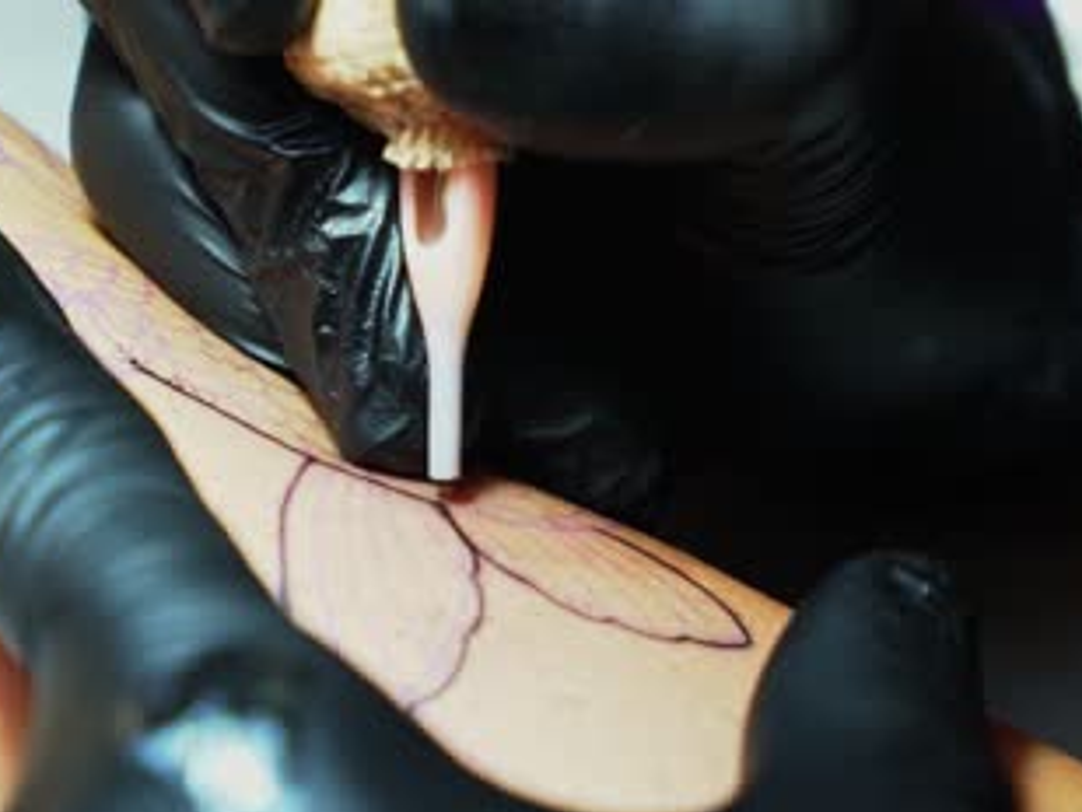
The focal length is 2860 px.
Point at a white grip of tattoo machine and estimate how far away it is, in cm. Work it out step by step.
Position in the image: (446, 285)
Endpoints: (442, 481), (449, 169)
Span in the image = sqrt((449 - 442)**2 + (481 - 169)**2) = 312 px
Actual span ~ 4.0 cm
Distance from the camera = focal length * actual span / span in the image = 2860 * 4.0 / 312 = 36.7 cm
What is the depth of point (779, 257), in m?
0.41
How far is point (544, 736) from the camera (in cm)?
33.4
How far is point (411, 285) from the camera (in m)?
0.37
